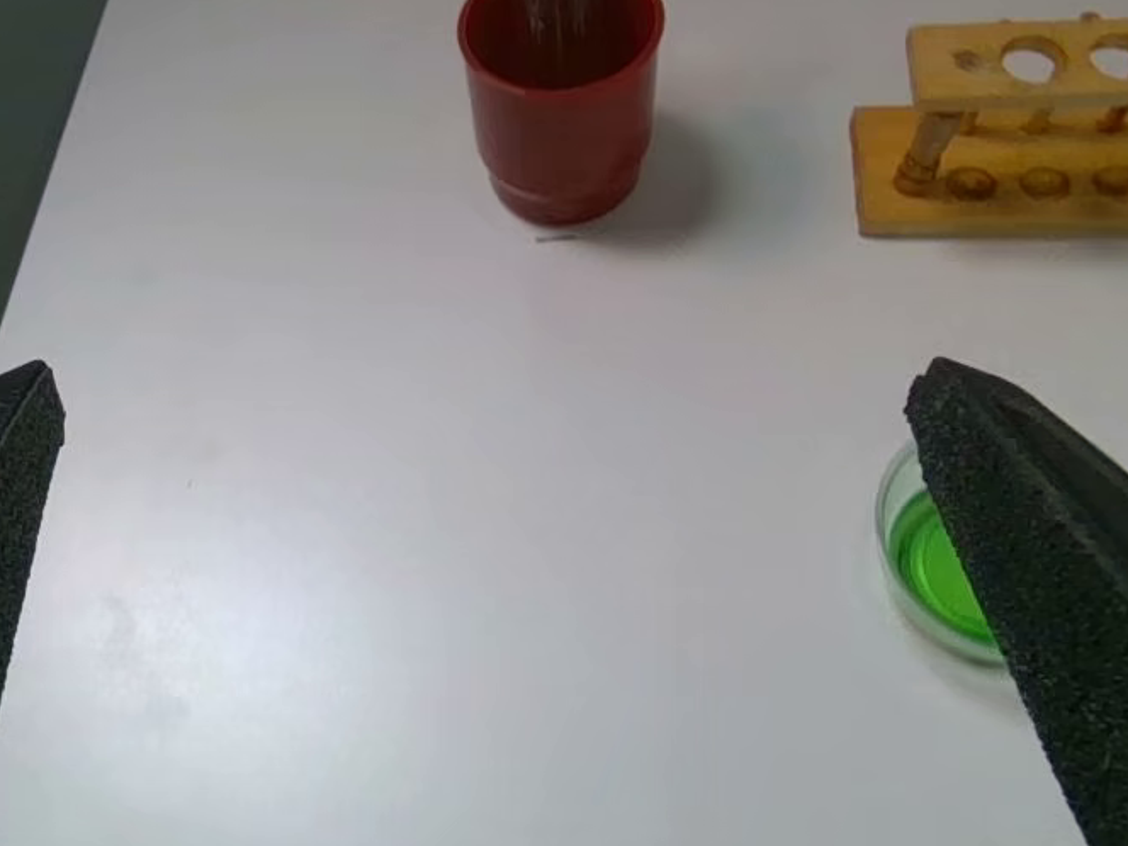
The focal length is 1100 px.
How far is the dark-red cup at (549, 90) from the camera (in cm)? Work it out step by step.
Real size ~ 7.2 cm
Edges: (469, 90), (653, 90)
Size in pixels = 653 - 469 = 184 px
Distance = focal length * real size / size in pixels = 1100 * 7.2 / 184 = 43.0 cm
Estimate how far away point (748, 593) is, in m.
0.409
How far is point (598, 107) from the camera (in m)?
0.429
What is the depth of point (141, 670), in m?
0.432
